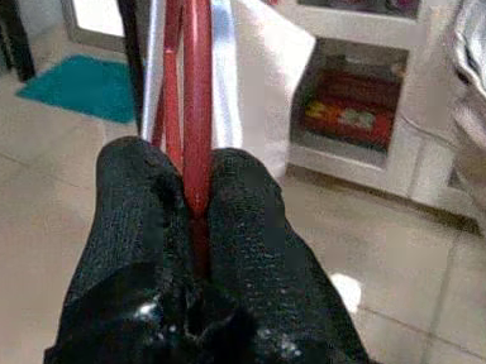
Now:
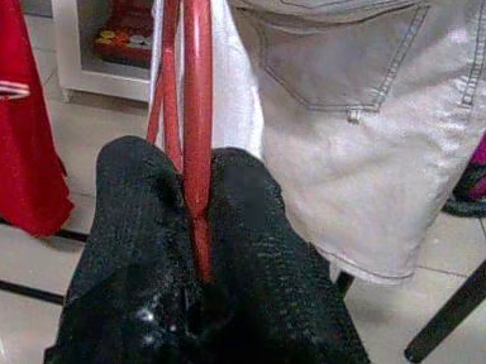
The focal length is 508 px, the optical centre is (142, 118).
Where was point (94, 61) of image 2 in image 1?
[299, 133]
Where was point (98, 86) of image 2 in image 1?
[302, 160]
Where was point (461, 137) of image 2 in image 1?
out of view
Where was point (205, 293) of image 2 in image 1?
on the gripper
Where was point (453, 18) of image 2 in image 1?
out of view
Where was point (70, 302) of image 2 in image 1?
on the gripper
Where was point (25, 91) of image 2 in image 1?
hidden
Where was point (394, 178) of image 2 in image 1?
out of view
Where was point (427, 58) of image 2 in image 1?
out of view
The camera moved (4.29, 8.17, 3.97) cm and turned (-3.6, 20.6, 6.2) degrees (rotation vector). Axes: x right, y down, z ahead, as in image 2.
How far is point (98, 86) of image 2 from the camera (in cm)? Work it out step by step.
Match in image 1: (302, 160)
Lens distortion: small
With the camera's turn undone = (302, 160) rotated by (3.6, -20.6, -6.2) degrees = (116, 120)
Parallax in y = 120 − 86 = 34 px
Pixels from centre = 120 − 118 = 2 px
Depth = (focal length × move down − pixels from centre × move ahead) / parallax = (508 × 8.17 − 2 × 3.97) / 34 = (4150.36 − 7.94) / 34 = 4142.42 / 34 = 121.8 cm
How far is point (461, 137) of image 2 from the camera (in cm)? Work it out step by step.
Match in image 1: out of view, so can't triangulate
Depth ≈ 41.9 cm
